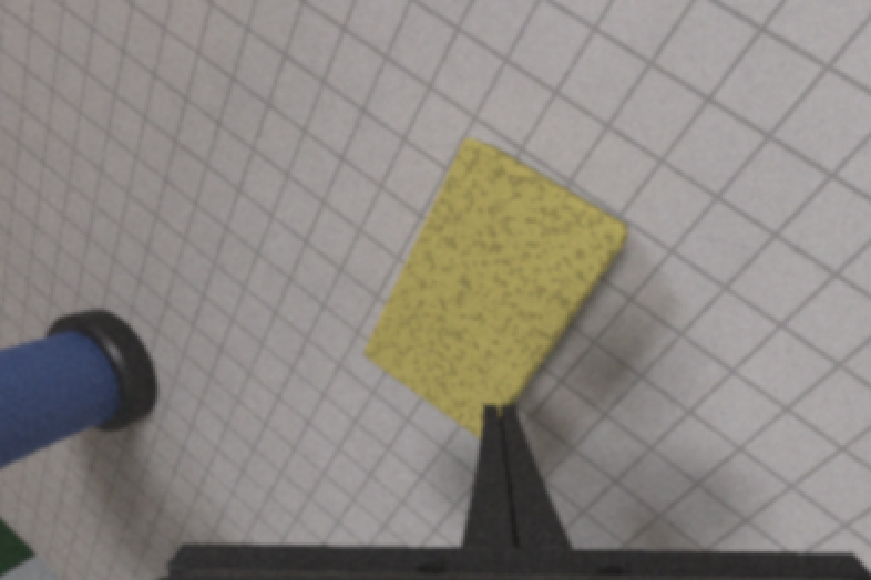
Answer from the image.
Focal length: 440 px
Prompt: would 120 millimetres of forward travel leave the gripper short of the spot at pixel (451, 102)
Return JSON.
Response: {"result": false}

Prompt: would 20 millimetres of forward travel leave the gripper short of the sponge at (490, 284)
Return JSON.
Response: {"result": true}

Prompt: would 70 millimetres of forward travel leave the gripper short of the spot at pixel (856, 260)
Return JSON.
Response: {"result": false}

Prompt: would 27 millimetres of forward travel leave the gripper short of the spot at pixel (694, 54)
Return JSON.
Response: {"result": true}

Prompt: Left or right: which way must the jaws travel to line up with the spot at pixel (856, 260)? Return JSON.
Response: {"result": "right"}

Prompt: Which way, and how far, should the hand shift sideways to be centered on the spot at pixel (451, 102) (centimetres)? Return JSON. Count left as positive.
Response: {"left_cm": 1.9}

